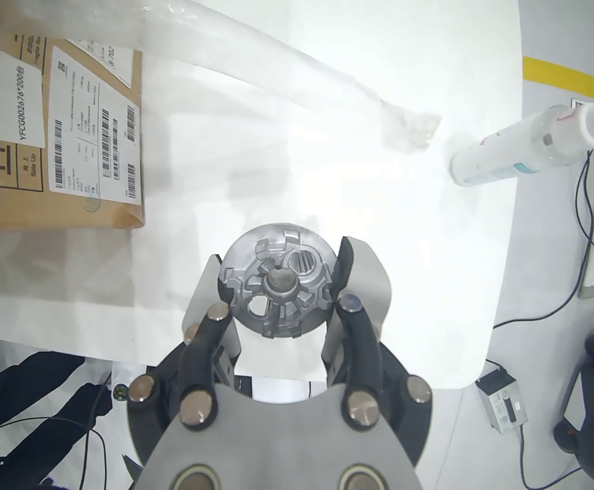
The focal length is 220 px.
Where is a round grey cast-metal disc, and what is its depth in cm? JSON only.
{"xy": [281, 262], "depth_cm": 10.1}
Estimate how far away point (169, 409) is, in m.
0.070
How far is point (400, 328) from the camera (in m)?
0.239
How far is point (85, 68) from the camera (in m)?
0.153
